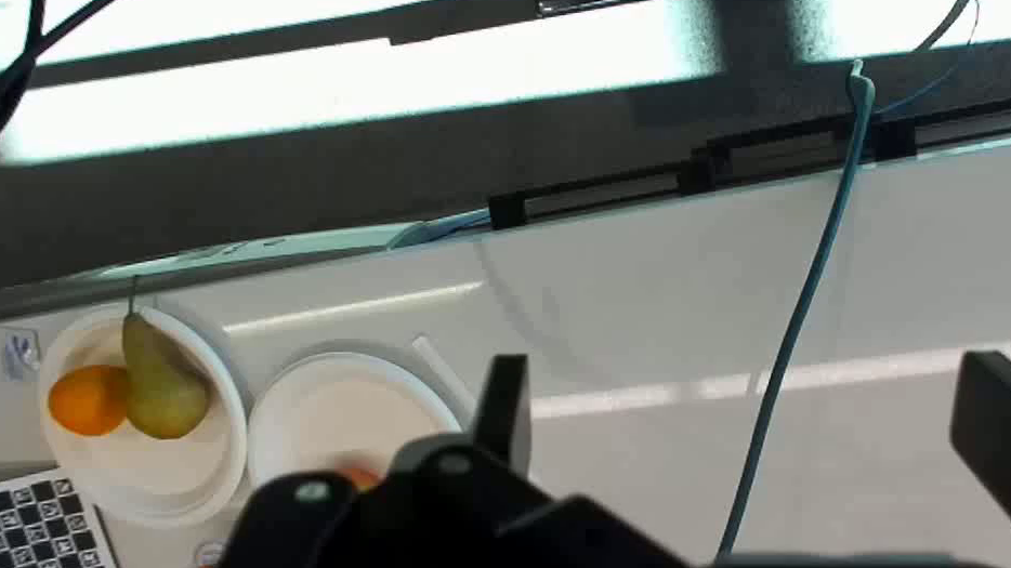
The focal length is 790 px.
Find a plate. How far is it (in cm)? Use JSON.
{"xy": [346, 407], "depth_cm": 72.2}
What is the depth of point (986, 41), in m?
1.26
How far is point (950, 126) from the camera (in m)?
0.61
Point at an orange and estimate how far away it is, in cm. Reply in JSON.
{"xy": [87, 401], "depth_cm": 68.8}
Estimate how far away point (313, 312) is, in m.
0.71
